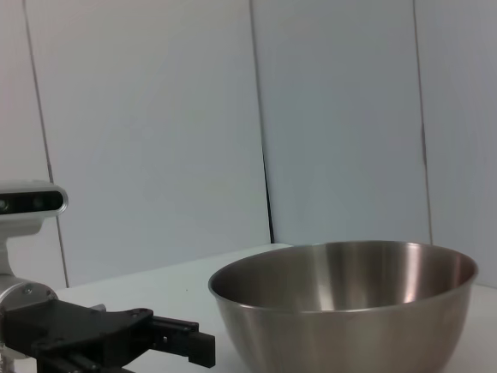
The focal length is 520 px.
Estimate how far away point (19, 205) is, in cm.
37.1
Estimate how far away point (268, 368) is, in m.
0.40
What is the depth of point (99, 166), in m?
0.89
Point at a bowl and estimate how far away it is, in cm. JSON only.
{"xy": [342, 330], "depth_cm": 35.8}
